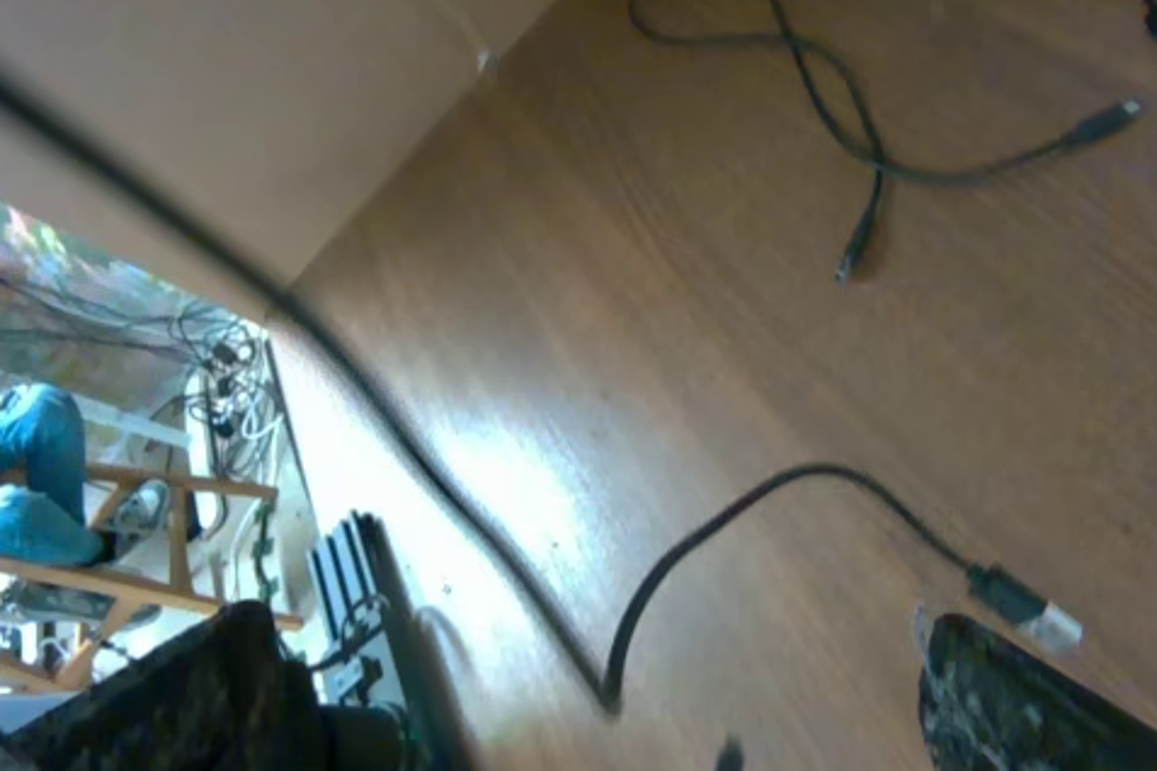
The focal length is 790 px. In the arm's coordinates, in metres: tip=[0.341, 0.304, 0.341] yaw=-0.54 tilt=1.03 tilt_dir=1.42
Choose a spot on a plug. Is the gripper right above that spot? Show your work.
Plug: at (998, 590)
Spot straight below the gripper: (1022, 744)
Error right in the image ≈ 0.004 m
Error up in the image ≈ 0.068 m
Image right, in the arm's axes = (cos(yaw), sin(yaw)) = (cos(-0.54), sin(-0.54)) = (0.858, -0.514)
Image up, in the arm's axes = (-sin(yaw), cos(yaw)) = (0.514, 0.858)
Move = error right · image right + error up · image up = 0.004 · (0.858, -0.514) + 0.068 · (0.514, 0.858) = (0.038, 0.056) m
Target = tip + move = (0.341, 0.304) + (0.038, 0.056) = (0.379, 0.360) m
Distance to move = √(0.038² + 0.056²) = 0.068 m
Lined up (within 0.02 m)? 0.068 ≥ 0.02, so no
